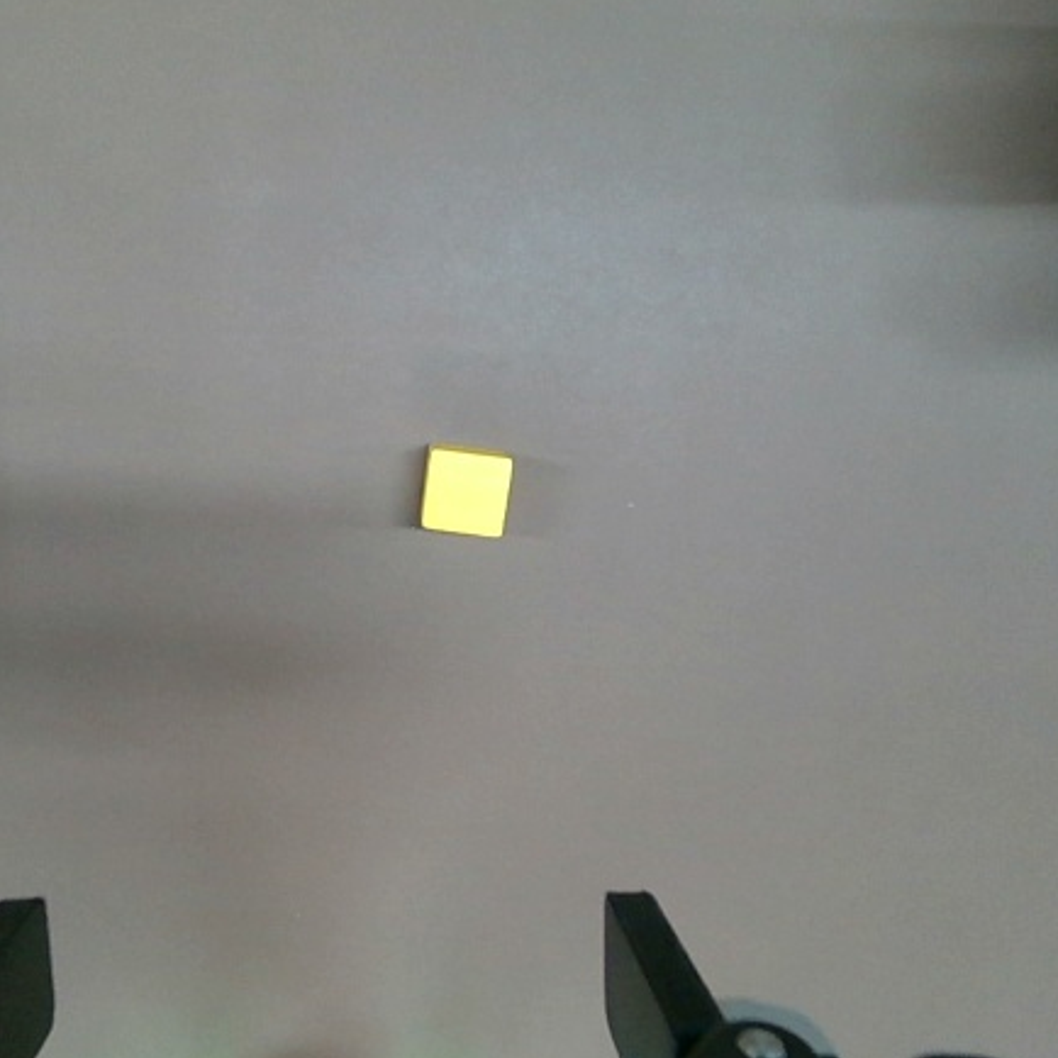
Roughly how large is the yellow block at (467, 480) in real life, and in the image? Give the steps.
Actual span ~ 5.0 cm
Endpoints: (461, 531), (471, 449)
Apparent span = sqrt((471 - 461)**2 + (531 - 449)**2) = 83 px
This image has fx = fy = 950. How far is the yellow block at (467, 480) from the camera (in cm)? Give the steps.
Distance = focal length * actual span / apparent span = 950 * 5.0 / 83 = 57.2 cm
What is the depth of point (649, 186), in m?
0.577
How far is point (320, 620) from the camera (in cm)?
63.7
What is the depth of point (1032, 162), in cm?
56.9
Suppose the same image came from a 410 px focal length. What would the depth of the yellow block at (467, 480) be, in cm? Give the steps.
Distance = focal length * actual span / apparent span = 410 * 5.0 / 83 = 24.7 cm
